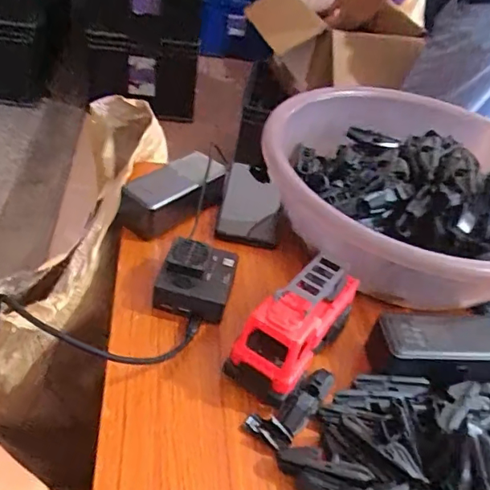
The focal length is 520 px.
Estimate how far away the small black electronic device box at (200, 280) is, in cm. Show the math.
Opposite edges: (203, 242), (183, 315)
True size ~ 7.5 cm
Size in pixels = sqrt((203 - 183)**2 + (315 - 242)**2) = 76 px
Distance from the camera = focal length * true size / size in pixels = 520 * 7.5 / 76 = 51.3 cm
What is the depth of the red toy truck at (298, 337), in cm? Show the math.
Opposite edges: (342, 267), (240, 386)
True size ~ 14.0 cm
Size in pixels = sqrt((342 - 240)**2 + (386 - 267)**2) = 157 px
Distance from the camera = focal length * true size / size in pixels = 520 * 14.0 / 157 = 46.4 cm
